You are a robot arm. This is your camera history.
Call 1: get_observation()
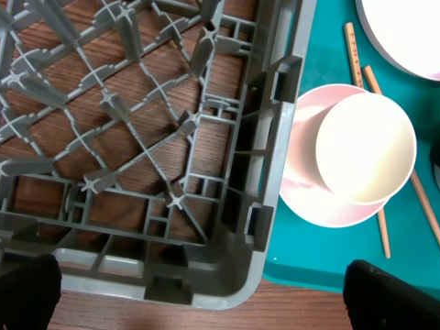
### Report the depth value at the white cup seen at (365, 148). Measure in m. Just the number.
0.215

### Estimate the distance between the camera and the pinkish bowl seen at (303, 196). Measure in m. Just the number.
0.257

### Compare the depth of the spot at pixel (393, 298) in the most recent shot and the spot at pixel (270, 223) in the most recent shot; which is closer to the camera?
spot at pixel (393, 298) in the most recent shot

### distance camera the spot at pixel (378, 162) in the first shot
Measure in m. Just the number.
0.218

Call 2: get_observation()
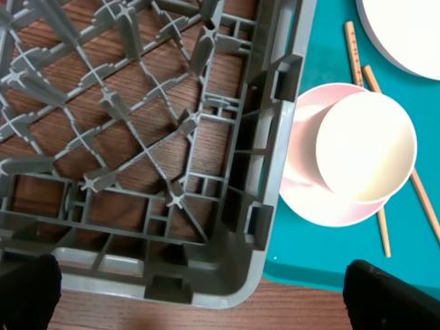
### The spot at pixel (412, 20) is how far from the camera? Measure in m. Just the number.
0.307

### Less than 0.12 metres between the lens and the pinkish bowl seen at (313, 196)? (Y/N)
N

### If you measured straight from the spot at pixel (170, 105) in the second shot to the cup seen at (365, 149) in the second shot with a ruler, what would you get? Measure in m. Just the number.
0.162

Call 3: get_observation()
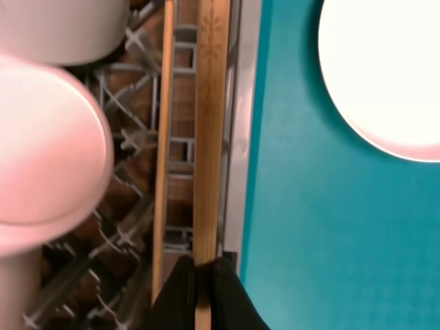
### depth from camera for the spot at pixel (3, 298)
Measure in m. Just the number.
0.160

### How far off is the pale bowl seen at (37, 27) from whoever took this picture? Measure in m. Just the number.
0.136

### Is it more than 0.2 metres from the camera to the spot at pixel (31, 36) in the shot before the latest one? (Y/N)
Y

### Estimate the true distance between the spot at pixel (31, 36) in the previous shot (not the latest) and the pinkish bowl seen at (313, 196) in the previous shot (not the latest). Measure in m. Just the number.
0.277

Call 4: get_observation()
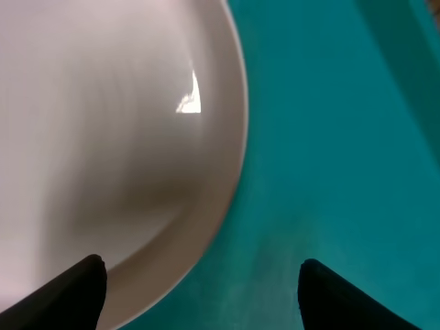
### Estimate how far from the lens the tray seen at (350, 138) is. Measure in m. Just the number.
0.138

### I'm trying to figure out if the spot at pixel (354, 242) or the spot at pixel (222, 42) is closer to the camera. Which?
spot at pixel (222, 42)

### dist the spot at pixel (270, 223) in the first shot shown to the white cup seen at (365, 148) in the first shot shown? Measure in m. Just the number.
0.090

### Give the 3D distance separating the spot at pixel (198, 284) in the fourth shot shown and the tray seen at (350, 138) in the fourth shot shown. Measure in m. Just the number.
0.096

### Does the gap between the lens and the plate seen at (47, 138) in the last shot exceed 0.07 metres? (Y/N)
Y

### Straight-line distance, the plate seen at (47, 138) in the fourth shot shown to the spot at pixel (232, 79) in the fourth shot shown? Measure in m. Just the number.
0.081

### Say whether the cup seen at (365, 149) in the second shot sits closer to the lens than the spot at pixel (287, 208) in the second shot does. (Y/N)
Y

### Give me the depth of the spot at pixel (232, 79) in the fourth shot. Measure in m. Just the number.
0.125

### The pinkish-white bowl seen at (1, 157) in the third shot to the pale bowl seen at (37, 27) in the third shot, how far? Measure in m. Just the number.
0.064

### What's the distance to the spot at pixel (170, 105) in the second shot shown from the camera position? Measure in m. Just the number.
0.268

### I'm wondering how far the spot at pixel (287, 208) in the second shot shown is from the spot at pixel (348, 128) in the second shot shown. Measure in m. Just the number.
0.110

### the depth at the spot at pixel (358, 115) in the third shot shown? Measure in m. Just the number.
0.241

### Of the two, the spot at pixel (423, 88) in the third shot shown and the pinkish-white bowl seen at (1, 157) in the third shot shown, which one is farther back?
spot at pixel (423, 88) in the third shot shown

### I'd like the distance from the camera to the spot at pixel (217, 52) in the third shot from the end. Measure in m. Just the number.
0.273

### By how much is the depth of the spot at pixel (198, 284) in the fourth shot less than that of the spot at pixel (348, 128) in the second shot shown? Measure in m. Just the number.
0.073

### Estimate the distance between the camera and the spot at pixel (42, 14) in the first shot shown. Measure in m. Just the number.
0.179

